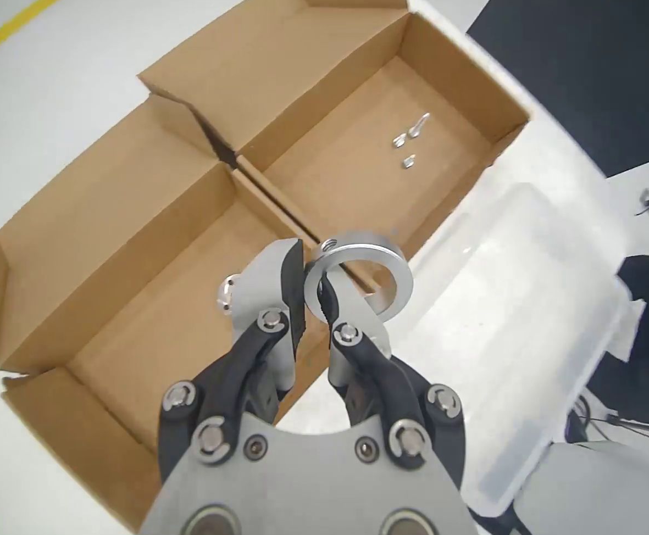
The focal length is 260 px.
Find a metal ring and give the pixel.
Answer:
(401, 284)

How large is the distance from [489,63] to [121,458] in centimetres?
74.5

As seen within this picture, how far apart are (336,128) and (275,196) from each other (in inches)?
6.49

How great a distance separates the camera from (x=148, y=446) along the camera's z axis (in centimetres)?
28.1

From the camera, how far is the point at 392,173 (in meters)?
0.366

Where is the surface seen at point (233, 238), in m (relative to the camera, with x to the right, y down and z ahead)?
(-0.114, -0.037, 0.325)

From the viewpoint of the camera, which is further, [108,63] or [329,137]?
[108,63]

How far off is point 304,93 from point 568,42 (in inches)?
38.52

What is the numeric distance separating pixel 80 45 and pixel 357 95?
58.07 inches

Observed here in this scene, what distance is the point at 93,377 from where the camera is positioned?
0.281 m

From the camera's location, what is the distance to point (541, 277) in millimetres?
388

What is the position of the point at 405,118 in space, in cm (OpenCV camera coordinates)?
(11.8, -21.6, 37.9)

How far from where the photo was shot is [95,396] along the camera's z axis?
0.279 m

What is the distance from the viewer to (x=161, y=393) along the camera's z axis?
0.291 m

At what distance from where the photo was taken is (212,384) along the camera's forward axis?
0.227ft

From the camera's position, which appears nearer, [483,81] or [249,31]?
[483,81]

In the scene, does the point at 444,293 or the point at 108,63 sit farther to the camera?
the point at 108,63

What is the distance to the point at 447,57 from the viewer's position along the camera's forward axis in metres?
0.349
